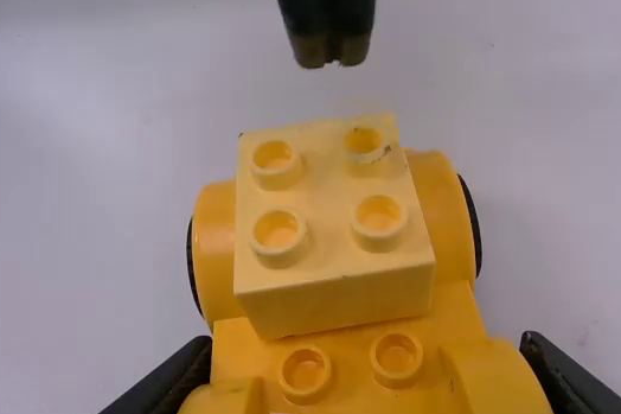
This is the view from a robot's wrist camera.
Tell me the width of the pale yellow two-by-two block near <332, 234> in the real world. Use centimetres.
3.3
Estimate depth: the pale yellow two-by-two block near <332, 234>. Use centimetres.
7.9
